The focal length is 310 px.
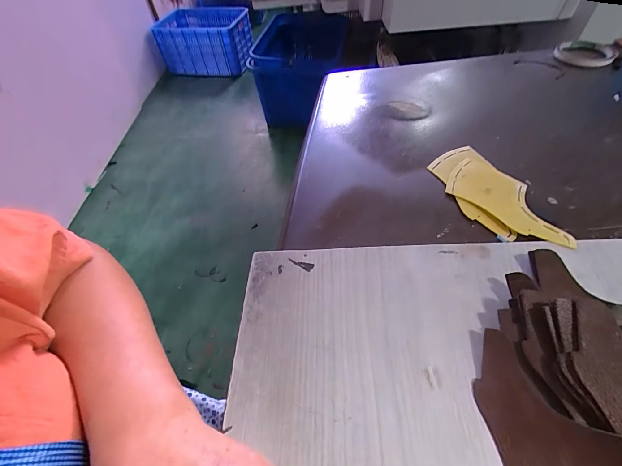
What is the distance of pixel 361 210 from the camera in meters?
0.351

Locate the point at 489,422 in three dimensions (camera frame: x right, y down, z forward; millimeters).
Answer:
(121, 129, 209)

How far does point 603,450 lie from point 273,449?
0.645ft

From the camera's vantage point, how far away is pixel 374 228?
1.082 feet

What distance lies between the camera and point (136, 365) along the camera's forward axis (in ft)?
0.713

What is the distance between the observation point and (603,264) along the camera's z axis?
280 mm

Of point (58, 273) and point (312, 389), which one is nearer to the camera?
point (312, 389)

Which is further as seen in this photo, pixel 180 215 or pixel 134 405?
pixel 180 215

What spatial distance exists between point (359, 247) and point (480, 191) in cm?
16.0

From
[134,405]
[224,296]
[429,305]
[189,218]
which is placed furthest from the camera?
[189,218]

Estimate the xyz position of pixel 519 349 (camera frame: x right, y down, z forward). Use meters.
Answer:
(0.151, 0.085, 0.225)

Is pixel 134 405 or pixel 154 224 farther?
pixel 154 224

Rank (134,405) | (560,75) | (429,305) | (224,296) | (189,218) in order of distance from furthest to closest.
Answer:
(189,218)
(224,296)
(560,75)
(429,305)
(134,405)

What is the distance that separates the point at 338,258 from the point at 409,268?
67 millimetres

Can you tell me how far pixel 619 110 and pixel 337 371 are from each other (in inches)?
22.40

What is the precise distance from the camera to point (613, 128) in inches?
16.96

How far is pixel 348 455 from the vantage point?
20.2 centimetres

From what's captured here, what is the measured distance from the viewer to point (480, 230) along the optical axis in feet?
1.044

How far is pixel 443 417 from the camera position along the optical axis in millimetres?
214

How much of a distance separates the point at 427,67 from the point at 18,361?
66.8 cm

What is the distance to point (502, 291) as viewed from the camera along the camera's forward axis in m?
0.269

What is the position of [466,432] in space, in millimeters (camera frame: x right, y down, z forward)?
(105, 135, 208)

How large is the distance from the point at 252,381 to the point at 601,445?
8.60 inches
